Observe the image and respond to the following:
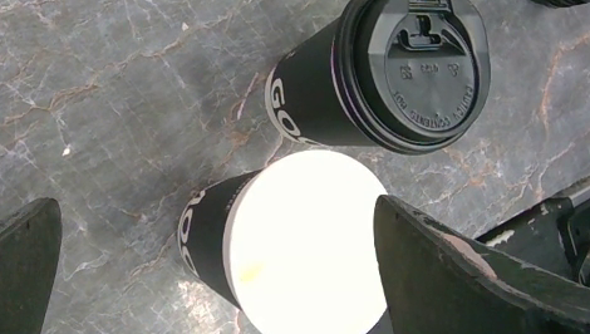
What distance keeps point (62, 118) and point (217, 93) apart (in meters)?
0.10

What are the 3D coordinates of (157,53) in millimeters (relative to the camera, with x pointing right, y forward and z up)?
(-84, 321, 69)

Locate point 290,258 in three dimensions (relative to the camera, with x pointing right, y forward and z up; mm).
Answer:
(-3, 236, -39)

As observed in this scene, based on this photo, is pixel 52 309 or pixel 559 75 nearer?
pixel 52 309

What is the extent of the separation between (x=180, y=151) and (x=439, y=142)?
148mm

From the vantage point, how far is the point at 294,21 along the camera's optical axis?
0.37 meters

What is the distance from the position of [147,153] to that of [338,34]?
0.435 ft

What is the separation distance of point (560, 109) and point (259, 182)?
0.38m

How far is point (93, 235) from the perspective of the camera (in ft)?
0.97

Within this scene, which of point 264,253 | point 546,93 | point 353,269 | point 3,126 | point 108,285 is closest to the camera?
point 264,253

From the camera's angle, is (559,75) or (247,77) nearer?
(247,77)

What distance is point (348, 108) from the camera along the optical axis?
0.27 m

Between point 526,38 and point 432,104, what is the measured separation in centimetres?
27.0

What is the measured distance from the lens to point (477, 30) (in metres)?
0.29

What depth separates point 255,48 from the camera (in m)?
0.36

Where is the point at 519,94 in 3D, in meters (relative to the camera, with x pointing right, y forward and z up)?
(0.187, 0.485, 0.062)

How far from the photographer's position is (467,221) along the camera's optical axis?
445 mm

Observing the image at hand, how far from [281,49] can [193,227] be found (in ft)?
0.47

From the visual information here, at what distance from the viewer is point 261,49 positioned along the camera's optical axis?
35.9 centimetres

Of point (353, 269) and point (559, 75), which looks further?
point (559, 75)

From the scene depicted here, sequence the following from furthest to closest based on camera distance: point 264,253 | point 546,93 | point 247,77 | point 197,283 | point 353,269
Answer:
1. point 546,93
2. point 247,77
3. point 197,283
4. point 353,269
5. point 264,253

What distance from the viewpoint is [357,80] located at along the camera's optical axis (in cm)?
25.8

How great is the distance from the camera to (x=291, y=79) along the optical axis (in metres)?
0.32
